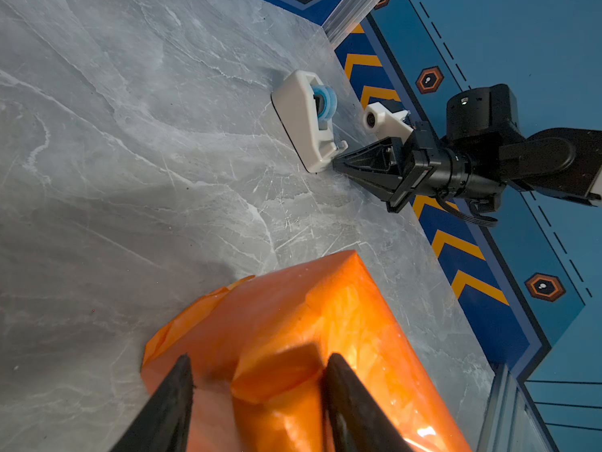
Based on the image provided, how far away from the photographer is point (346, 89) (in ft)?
1.81

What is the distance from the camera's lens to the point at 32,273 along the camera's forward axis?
0.14m

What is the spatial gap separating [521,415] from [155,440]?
0.70 metres

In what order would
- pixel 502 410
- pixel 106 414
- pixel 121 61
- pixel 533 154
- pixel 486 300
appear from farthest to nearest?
pixel 486 300
pixel 502 410
pixel 533 154
pixel 121 61
pixel 106 414

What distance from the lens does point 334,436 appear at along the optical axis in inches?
3.49

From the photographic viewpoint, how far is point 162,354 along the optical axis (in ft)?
0.49

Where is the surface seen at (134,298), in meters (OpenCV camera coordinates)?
(-0.115, 0.046, 0.173)

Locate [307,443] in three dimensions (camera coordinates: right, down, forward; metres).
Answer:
(0.001, 0.057, 0.080)

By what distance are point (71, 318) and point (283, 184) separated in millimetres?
230

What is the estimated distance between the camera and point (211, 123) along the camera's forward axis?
0.27 m

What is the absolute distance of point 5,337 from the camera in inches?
4.86

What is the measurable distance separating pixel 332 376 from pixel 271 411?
0.02m

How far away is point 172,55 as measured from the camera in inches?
10.48

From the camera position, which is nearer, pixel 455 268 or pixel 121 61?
pixel 121 61

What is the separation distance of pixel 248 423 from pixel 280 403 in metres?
0.01

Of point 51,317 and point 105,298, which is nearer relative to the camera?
point 51,317

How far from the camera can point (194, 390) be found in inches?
3.73

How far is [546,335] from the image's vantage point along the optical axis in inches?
21.51

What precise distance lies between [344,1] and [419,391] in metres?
0.69

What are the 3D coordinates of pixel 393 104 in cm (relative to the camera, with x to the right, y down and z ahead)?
(19.1, -24.2, 60.2)

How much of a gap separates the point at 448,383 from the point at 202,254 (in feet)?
1.29

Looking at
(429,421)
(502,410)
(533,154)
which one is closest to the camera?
(429,421)

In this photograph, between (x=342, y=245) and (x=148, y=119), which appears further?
(x=342, y=245)
